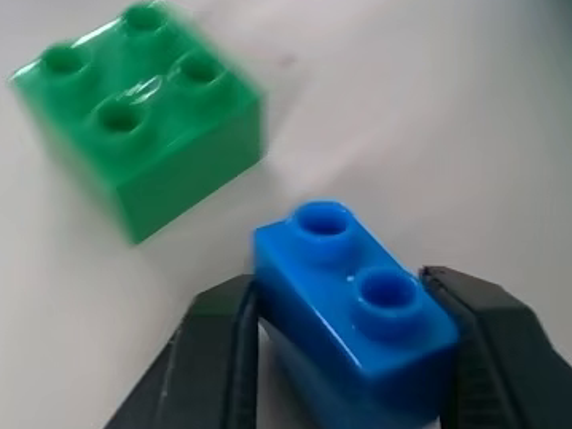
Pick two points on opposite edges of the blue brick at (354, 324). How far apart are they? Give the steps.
Actual size ≈ 3.5 cm
Endpoints: (286, 218), (420, 428)
Size in the image = √((420 − 286)² + (428 − 218)²) = 249 px
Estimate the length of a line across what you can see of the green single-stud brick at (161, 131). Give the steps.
Actual size ≈ 3.6 cm
Endpoints: (94, 32), (205, 195)
Size in the image = √((205 − 94)² + (195 − 32)²) = 197 px
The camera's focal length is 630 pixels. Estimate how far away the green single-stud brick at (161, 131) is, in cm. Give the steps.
Distance from the camera = focal length × actual size ÷ size in the image = 630 × 3.6 ÷ 197 = 11.5 cm
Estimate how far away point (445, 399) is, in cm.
8.7
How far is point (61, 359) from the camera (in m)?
0.112
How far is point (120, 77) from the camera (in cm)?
11.2
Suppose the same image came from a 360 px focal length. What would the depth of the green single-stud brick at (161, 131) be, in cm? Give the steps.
Distance from the camera = focal length × actual size ÷ size in the image = 360 × 3.6 ÷ 197 = 6.6 cm
